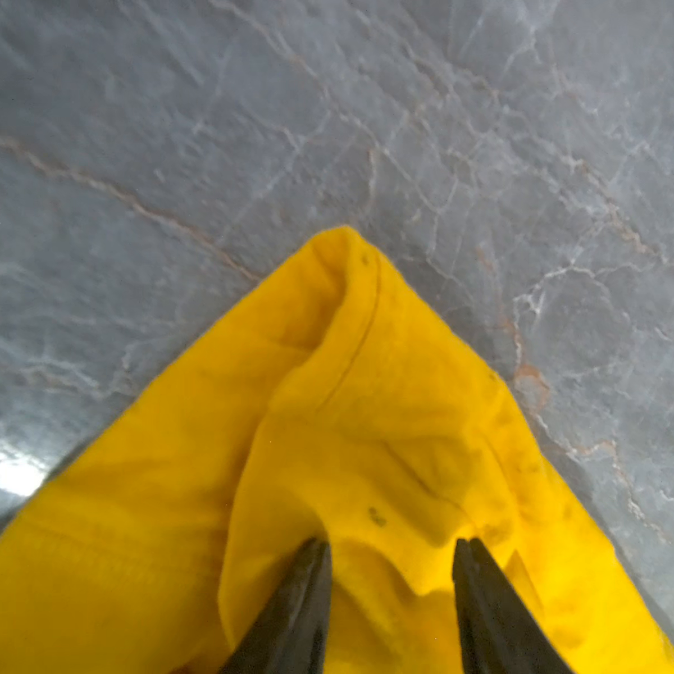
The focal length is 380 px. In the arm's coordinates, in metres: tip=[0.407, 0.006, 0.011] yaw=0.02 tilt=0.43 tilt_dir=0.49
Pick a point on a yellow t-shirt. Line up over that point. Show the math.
Yellow t-shirt: at (381, 408)
Where the gripper would land: (391, 552)
Error right in the image ~ -0.001 m
Error up in the image ~ 0.036 m
Image right, in the arm's axes = (cos(yaw), sin(yaw)) = (cos(0.02), sin(0.02)) = (1.000, 0.020)
Image up, in the arm's axes = (-sin(yaw), cos(yaw)) = (-0.020, 1.000)
Move = error right * image right + error up * image up = -0.001 * (1.000, 0.020) + 0.036 * (-0.020, 1.000) = (-0.002, 0.036) m
Target = tip + move = (0.407, 0.006) + (-0.002, 0.036) = (0.405, 0.042) m
Distance to move = sqrt((-0.002)**2 + 0.036**2) = 0.036 m
Lined up already (within 0.02 m)? 0.036 >= 0.02, so no
